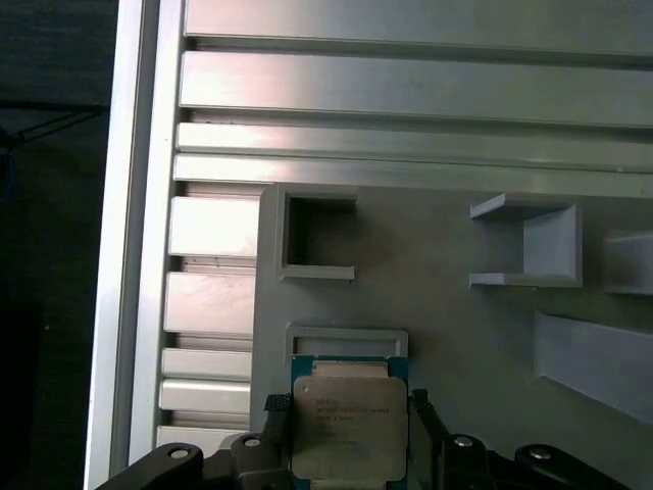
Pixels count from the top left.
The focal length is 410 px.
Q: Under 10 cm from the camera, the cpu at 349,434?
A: No.
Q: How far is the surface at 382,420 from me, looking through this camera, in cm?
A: 14.8
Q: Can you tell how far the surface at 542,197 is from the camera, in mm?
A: 168
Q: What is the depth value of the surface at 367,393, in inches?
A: 5.9
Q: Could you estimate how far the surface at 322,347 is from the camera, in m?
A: 0.193
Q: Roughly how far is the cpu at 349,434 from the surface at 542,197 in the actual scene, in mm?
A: 123
